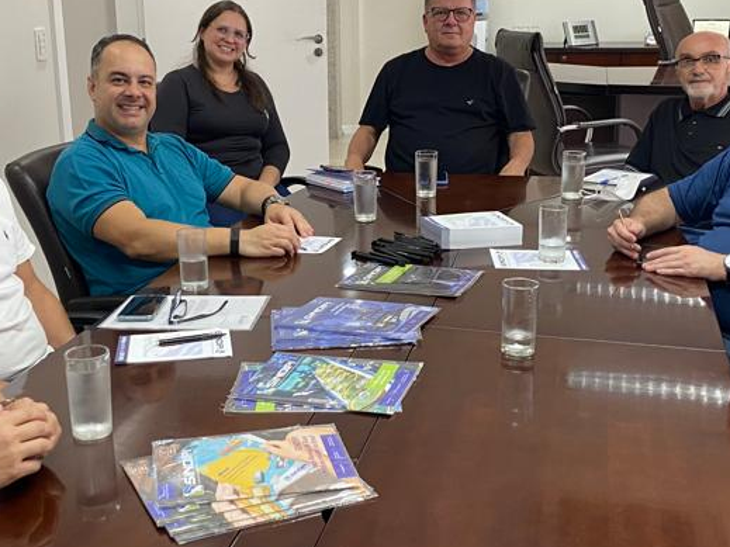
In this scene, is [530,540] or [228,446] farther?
[228,446]

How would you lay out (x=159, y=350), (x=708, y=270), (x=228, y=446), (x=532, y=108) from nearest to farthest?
(x=228, y=446), (x=159, y=350), (x=708, y=270), (x=532, y=108)

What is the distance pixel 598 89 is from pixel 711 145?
2.06m

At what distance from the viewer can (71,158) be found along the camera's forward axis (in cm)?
254

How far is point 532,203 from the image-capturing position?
304 centimetres

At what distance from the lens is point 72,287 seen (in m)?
2.57

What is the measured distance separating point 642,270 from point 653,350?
1.90 ft

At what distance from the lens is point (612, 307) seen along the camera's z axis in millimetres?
2071

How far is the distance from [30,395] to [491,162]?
2549 mm

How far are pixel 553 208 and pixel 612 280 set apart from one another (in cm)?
23

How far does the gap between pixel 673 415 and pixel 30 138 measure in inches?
128

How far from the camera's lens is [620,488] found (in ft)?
4.29

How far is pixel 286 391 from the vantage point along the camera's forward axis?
5.22 feet

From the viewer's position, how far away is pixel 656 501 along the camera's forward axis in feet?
4.20

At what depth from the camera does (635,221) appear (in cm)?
250

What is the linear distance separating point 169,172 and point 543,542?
1845 mm

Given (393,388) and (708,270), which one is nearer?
(393,388)

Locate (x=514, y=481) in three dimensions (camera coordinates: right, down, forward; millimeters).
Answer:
(194, 272, 1324)

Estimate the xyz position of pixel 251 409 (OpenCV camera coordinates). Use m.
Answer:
(-0.17, 0.21, 1.53)

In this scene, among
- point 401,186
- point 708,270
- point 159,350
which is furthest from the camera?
point 401,186

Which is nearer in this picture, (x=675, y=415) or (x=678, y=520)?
(x=678, y=520)

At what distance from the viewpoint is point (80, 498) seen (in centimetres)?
128

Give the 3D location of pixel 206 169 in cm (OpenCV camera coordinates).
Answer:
(-48, -31, 298)
